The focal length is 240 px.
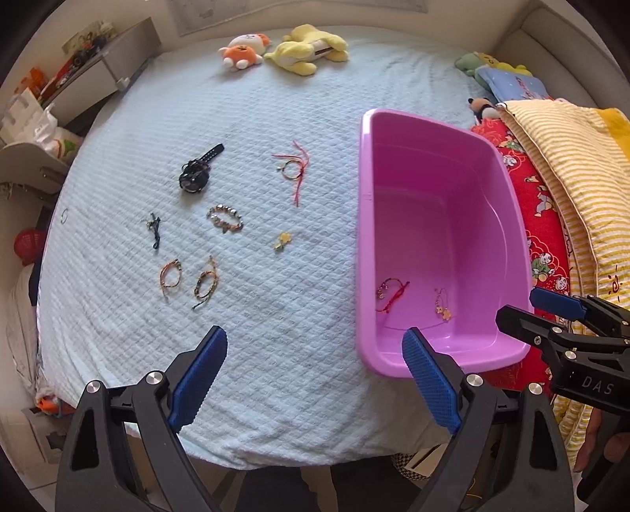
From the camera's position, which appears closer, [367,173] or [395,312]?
[367,173]

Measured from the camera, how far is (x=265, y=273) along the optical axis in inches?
16.68

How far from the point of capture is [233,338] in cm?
39.4

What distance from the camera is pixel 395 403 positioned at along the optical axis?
0.364 m

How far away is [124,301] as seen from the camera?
40.3 cm

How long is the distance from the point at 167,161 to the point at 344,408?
2.209ft

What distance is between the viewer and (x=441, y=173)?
1.309 feet

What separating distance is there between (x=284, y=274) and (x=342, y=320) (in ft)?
0.421

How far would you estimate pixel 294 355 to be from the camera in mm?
389

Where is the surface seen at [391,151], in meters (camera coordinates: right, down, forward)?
(0.132, -0.194, 0.374)

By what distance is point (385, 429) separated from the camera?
1.148 ft

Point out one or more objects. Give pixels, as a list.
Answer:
- red pillow (547, 236)

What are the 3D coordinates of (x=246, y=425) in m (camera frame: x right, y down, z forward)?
(-0.124, 0.288, 0.348)

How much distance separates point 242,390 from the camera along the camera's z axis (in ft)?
1.213

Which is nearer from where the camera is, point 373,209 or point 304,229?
point 373,209

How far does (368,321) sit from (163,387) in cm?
18.9

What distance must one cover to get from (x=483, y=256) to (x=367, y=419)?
13.79 inches

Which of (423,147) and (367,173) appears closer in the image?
(367,173)
